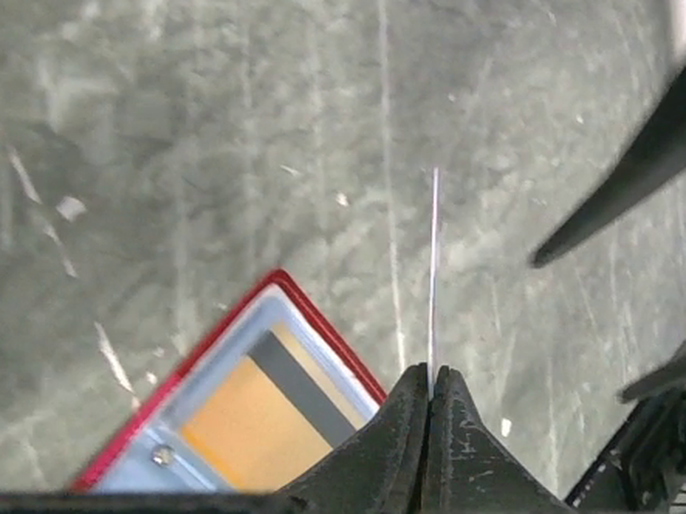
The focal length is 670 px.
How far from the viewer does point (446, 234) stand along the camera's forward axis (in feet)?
1.126

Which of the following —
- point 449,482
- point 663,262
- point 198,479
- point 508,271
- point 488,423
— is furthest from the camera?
point 663,262

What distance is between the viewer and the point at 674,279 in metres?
0.526

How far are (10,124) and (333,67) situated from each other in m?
0.133

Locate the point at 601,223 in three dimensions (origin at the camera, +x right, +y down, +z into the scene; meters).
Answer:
(0.087, -0.012, 0.217)

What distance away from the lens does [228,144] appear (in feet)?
0.879

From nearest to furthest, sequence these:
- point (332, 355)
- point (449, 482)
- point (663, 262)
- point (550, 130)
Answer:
point (449, 482)
point (332, 355)
point (550, 130)
point (663, 262)

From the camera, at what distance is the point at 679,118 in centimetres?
18.8

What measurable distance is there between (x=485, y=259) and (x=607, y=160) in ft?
0.553

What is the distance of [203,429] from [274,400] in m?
0.029

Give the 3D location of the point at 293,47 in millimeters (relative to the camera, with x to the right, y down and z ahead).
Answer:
(-19, -87, 292)

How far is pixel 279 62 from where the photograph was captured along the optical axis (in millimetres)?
286

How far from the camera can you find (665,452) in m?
0.466

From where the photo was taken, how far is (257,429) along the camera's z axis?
24.7cm

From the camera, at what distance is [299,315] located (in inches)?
10.51

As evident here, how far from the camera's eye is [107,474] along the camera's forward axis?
0.221m

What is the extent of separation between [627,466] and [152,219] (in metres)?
0.358

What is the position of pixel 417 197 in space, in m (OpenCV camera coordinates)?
(0.037, -0.029, 0.332)

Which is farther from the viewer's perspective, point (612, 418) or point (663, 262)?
point (663, 262)

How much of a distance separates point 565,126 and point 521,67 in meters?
0.056

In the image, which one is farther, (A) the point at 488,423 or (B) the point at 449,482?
(A) the point at 488,423

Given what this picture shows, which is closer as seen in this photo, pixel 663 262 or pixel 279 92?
pixel 279 92

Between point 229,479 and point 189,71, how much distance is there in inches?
5.78
